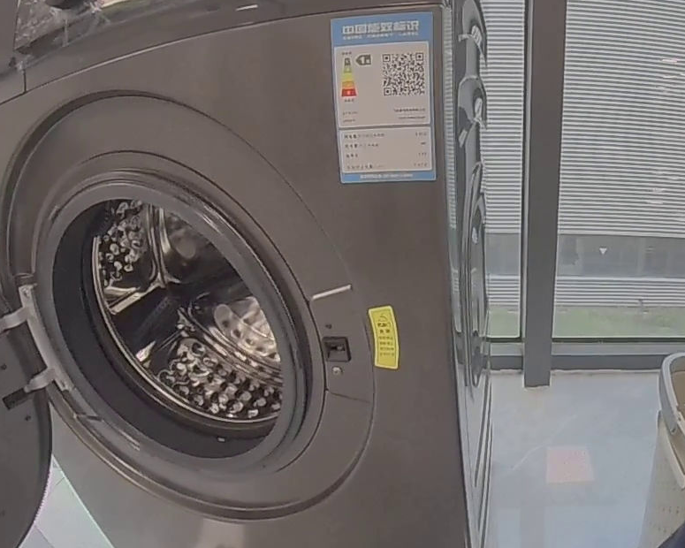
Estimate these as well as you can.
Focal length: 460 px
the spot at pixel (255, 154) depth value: 13.9 in
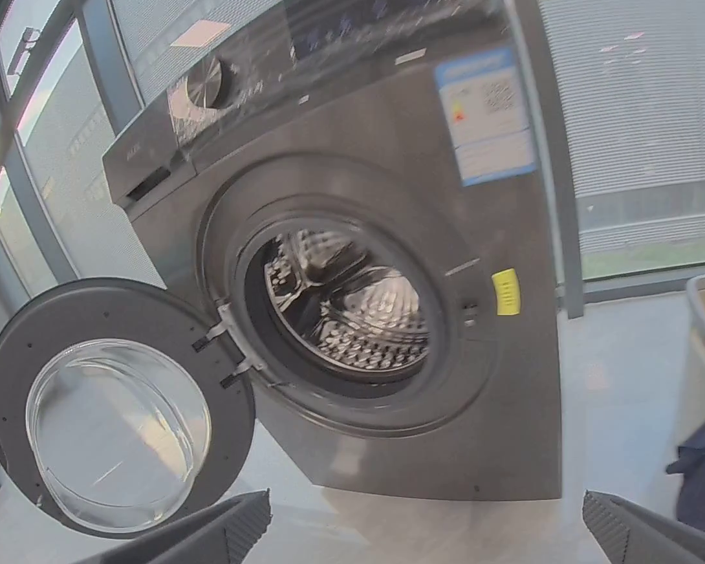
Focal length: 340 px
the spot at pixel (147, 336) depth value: 18.6 in
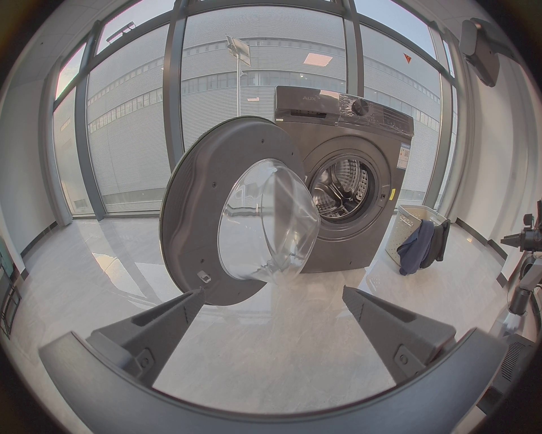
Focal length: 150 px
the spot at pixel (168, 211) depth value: 6.8 in
